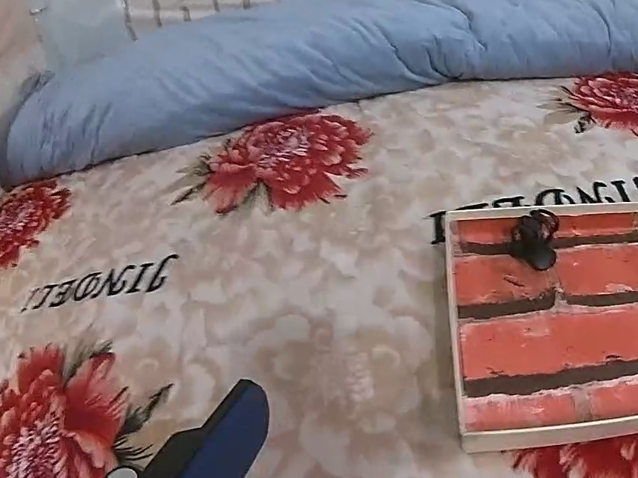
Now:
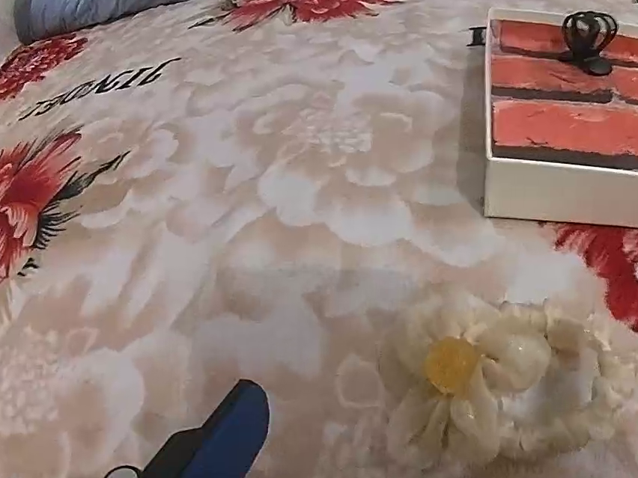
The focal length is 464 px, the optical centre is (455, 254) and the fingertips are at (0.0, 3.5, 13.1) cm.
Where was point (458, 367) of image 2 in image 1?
out of view
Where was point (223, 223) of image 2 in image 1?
[283, 470]
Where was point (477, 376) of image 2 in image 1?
out of view
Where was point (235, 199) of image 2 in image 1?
[285, 447]
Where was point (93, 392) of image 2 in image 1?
out of view
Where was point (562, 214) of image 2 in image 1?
[517, 447]
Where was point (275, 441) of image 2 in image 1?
out of view
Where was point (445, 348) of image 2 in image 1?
out of view
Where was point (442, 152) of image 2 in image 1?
[426, 389]
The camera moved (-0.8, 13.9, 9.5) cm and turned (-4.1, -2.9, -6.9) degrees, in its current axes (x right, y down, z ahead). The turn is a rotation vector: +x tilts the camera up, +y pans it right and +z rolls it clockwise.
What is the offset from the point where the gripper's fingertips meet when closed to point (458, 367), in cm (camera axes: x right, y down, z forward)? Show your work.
In image 1: out of view, so can't triangulate
Depth ≈ 14.9 cm
Right of the camera = (x − centre x) × depth / focal length = (458 − 455) × 14.9 / 464 = 0.1 cm
Down from the camera = (y − centre y) × depth / focal length = (367 − 254) × 14.9 / 464 = 3.6 cm
Offset = (right, down, depth) − fingertips = (0.1, 3.6, 14.9) − (0.0, 3.5, 13.1) = (0.1, 0.1, 1.8) cm
Between the fingers? no
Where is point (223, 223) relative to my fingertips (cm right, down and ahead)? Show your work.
In image 1: (283, 470)
Lens distortion: too large to triangulate
Depth ≈ 22.1 cm
Right of the camera ≈ -12.1 cm
Down from the camera ≈ -1.6 cm
Offset = (right, down, depth) − fingertips = (-12.1, -1.6, 22.1) − (0.0, 3.5, 13.1) = (-12.1, -5.1, 9.0) cm
Between the fingers? no
